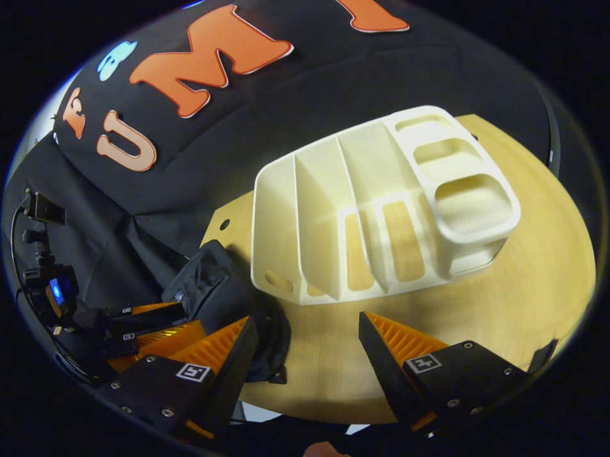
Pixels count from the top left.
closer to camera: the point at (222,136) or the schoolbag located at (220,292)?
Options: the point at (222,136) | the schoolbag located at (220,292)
the schoolbag located at (220,292)
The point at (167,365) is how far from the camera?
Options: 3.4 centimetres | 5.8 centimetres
5.8 centimetres
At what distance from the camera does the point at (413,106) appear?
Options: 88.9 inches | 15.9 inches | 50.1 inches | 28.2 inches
15.9 inches
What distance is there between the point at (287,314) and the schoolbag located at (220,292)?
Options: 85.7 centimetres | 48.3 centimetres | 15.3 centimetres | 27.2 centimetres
15.3 centimetres
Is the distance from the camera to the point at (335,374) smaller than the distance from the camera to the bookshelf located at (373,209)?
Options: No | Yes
Yes
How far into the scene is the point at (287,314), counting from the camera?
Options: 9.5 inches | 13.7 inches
13.7 inches
